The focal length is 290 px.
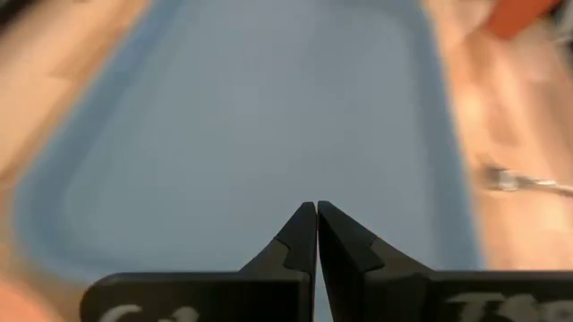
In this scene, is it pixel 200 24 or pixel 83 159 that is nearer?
pixel 83 159

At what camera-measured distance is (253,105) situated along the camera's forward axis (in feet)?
0.954

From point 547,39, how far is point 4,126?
0.705m

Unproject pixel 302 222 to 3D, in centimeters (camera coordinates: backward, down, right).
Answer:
(-8.5, 1.7, 0.4)

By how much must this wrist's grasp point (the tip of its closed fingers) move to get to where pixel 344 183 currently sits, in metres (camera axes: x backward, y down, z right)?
(-0.153, -0.002, 0.040)

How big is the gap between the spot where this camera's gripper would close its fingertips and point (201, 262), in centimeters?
13.5

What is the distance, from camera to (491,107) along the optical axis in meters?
0.352

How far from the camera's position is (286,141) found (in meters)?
0.275

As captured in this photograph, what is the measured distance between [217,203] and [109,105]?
0.455 ft

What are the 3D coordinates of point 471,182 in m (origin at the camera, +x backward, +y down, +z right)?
(-0.289, 0.018, 0.183)

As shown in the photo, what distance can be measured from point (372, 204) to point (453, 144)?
129mm

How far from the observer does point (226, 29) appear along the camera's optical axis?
34.2 cm

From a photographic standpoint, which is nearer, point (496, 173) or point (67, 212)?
point (67, 212)

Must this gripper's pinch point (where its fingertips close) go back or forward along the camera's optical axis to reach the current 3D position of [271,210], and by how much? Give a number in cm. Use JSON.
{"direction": "forward", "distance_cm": 12.9}

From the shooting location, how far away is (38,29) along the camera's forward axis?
0.295m

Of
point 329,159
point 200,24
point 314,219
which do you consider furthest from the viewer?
point 200,24

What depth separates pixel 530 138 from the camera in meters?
0.336

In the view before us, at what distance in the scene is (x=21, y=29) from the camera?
0.951 ft

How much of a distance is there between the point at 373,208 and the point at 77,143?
25.8cm

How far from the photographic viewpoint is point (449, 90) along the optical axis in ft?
1.163

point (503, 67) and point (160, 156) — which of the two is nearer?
point (160, 156)

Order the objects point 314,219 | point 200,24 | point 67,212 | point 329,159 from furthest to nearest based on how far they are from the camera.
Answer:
point 200,24 > point 329,159 > point 67,212 > point 314,219

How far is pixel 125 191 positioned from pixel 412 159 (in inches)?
10.28

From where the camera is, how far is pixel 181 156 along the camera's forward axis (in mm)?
250

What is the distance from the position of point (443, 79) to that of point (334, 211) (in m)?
0.346

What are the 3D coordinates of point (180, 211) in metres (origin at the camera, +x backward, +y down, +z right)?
(-0.226, 0.037, -0.085)

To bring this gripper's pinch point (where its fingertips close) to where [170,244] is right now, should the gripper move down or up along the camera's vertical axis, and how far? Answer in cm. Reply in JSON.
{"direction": "down", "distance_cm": 4.0}
